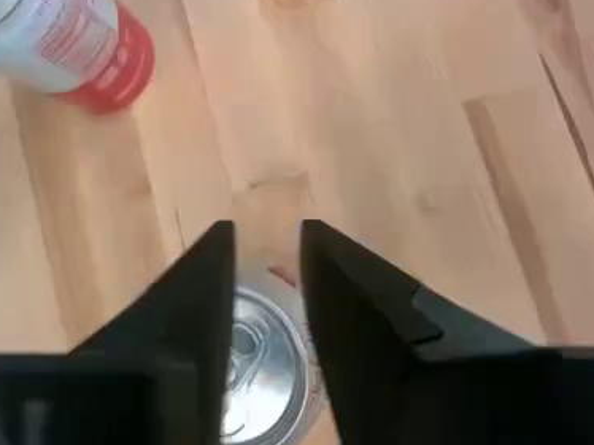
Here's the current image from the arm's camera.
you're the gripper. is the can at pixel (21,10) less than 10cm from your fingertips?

No.

